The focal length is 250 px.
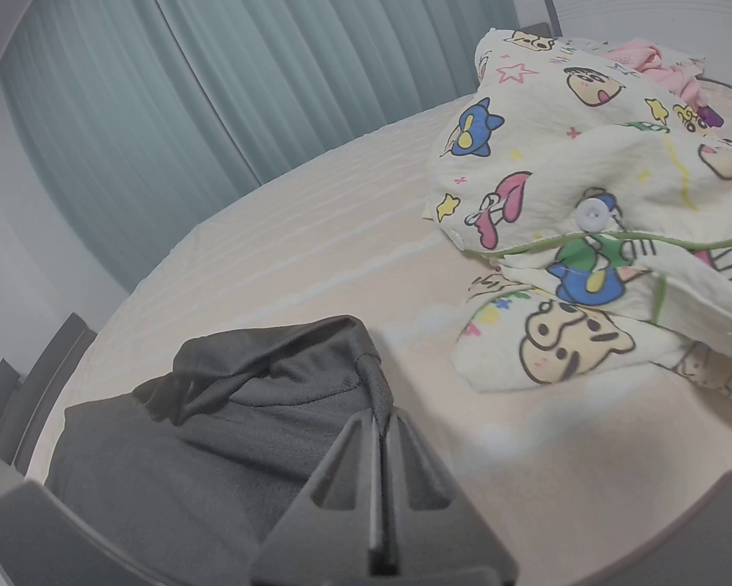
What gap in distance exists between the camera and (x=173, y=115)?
3.354ft

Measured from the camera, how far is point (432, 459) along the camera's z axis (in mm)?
62

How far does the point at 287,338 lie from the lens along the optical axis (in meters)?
0.153

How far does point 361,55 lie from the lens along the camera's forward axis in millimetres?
946

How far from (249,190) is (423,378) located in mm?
1557

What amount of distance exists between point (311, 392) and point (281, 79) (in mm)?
1470

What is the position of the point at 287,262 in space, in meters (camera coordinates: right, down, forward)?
(-0.091, -0.034, 0.285)

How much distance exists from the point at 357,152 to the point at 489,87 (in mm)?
599

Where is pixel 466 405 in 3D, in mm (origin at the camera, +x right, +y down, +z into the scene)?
(44, 50, 103)

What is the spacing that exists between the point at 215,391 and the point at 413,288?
0.154 metres

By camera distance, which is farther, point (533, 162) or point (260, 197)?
point (260, 197)

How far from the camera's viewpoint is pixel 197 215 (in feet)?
4.674

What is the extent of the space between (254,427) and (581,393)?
0.529 feet

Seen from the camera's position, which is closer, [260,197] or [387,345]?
[387,345]

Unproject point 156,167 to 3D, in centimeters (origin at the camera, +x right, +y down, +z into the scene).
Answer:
(-130.6, -75.7, 119.2)

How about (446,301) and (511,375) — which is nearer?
(511,375)

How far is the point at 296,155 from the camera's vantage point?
125.5cm

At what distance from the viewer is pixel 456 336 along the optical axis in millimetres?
130

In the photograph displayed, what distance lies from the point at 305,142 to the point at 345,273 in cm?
130.6

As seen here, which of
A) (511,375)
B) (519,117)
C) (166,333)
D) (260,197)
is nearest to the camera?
(511,375)

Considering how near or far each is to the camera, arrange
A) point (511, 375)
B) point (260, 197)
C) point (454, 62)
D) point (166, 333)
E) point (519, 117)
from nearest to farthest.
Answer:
1. point (511, 375)
2. point (519, 117)
3. point (166, 333)
4. point (260, 197)
5. point (454, 62)

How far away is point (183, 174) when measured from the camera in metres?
1.248

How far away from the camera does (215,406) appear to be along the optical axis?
5.95 inches
